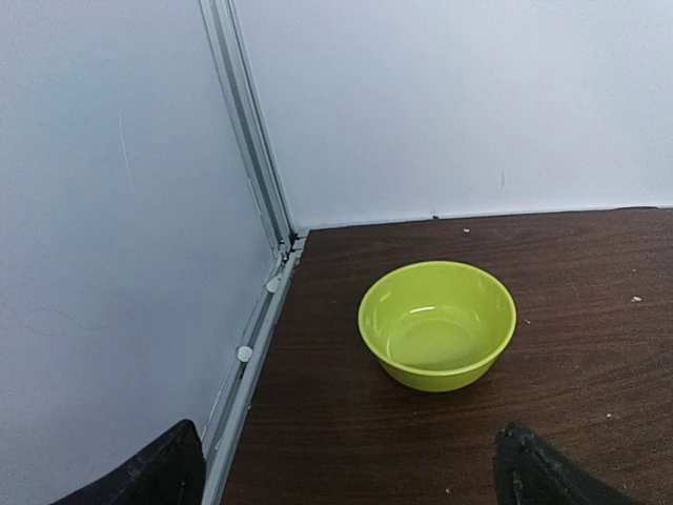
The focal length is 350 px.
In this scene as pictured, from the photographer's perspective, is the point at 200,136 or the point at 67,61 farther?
the point at 200,136

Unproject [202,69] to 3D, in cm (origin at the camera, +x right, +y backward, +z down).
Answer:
(-15.6, -32.5, -21.0)

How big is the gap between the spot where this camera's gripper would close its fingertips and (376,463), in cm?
14.2

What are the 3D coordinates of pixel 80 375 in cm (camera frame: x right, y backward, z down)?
(-16.8, -17.3, 7.1)

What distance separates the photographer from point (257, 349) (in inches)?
13.58

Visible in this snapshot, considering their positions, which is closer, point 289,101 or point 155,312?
point 155,312

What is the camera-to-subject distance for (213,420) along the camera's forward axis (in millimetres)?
304

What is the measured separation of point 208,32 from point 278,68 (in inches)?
3.84

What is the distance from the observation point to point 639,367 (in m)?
0.210

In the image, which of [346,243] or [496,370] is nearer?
[496,370]

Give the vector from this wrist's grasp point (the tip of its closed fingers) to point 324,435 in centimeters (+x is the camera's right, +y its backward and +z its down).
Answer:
(-1.6, -14.1, 7.0)

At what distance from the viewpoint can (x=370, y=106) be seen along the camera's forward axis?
1.307ft

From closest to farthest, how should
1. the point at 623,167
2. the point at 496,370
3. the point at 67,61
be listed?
the point at 67,61 < the point at 496,370 < the point at 623,167

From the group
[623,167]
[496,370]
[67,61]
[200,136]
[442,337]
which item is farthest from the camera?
[623,167]

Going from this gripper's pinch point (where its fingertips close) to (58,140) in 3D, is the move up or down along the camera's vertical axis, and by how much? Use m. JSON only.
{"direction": "up", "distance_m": 0.130}

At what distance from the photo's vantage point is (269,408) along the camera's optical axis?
0.853 ft

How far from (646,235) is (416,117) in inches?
12.94

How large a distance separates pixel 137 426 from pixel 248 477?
92 mm

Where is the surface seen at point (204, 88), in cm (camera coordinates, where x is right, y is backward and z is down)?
(-15.3, -33.2, -18.9)

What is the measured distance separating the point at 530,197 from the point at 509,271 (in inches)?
6.44

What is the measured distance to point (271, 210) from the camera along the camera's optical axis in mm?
475

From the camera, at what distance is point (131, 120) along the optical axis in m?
0.231

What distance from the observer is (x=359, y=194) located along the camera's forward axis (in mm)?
469

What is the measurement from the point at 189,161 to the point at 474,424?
33.5 cm

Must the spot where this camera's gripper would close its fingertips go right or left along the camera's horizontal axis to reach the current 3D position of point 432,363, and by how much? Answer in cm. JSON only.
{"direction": "right", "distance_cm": 6.6}

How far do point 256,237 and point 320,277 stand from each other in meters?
0.122

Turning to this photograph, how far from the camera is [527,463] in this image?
0.239ft
